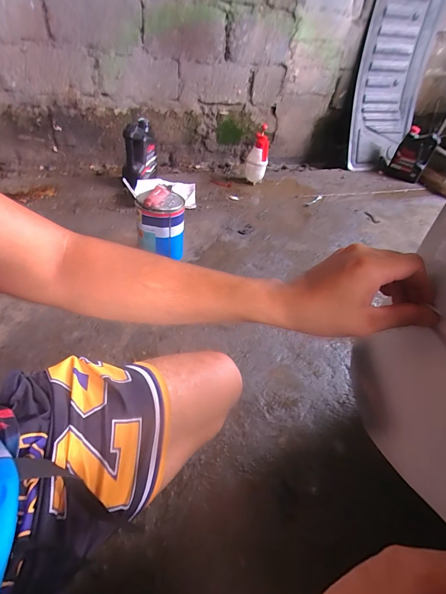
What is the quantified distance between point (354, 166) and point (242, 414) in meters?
1.776

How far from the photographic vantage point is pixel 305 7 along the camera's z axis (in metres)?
1.430

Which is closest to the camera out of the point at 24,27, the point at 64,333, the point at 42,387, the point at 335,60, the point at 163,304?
the point at 163,304

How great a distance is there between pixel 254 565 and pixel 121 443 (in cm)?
36.2

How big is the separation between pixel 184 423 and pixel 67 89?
168.2 cm

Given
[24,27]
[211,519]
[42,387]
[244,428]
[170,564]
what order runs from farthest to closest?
1. [24,27]
2. [244,428]
3. [211,519]
4. [170,564]
5. [42,387]

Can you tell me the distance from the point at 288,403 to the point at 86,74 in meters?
1.694

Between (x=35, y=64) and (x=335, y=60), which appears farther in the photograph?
(x=335, y=60)

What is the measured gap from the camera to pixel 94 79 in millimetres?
1469

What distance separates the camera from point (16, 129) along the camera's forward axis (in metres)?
1.454

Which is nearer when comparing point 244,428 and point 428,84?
point 244,428

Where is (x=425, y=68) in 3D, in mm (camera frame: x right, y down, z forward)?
(1144, -1292, 1749)

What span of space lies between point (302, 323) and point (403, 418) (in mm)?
139

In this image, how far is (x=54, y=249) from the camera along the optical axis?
28.9cm

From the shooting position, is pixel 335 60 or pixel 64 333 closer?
pixel 64 333

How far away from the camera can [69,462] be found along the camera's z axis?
1.128ft

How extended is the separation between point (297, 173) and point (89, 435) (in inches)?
73.50

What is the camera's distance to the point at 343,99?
1.749m

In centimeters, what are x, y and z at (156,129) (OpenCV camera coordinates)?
(-38.8, -96.8, 175.1)

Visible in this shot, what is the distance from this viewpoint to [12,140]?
1.465m

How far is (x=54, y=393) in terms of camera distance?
0.395 meters

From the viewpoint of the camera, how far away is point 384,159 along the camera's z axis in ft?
6.229

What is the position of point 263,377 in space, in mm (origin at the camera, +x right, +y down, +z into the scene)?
(104, 210, 800)
